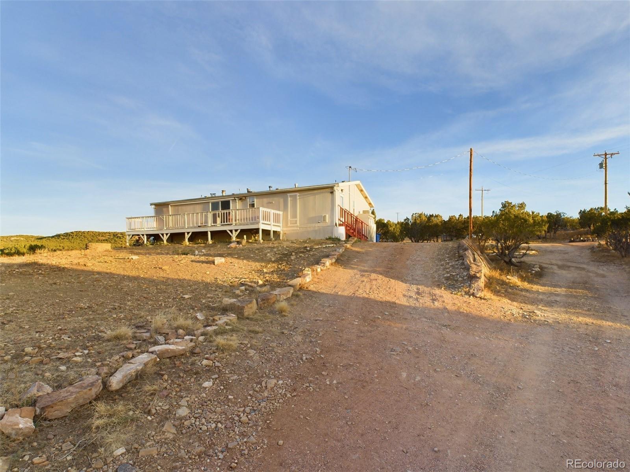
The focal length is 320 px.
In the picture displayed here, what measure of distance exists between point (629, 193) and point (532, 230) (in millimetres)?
8585

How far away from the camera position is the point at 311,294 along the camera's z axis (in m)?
8.37

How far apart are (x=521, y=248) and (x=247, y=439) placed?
24386 mm

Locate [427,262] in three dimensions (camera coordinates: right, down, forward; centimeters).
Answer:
(449, 106, 1256)

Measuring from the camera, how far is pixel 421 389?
159 inches

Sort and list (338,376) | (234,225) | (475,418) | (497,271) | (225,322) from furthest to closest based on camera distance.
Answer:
(234,225) → (497,271) → (225,322) → (338,376) → (475,418)

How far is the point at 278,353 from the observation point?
192 inches

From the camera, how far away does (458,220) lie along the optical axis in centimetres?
3105

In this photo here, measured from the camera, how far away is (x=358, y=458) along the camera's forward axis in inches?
113

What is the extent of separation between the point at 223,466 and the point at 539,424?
3.24m

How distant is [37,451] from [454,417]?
13.1 feet

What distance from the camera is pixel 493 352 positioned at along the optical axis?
209 inches

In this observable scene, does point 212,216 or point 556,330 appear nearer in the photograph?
point 556,330

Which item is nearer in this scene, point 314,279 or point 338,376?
point 338,376

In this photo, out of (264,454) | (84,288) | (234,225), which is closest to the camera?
(264,454)

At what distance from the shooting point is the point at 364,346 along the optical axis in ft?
17.4

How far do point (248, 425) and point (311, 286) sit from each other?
5938mm

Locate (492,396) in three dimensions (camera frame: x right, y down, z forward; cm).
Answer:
(220, 200, 393)

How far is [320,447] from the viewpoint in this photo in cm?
300

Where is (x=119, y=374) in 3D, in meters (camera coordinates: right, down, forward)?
(-2.26, 1.60, 3.65)

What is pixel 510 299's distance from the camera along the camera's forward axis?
29.8ft

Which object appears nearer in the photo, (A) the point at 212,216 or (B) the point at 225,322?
(B) the point at 225,322

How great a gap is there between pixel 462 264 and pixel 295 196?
12420 mm
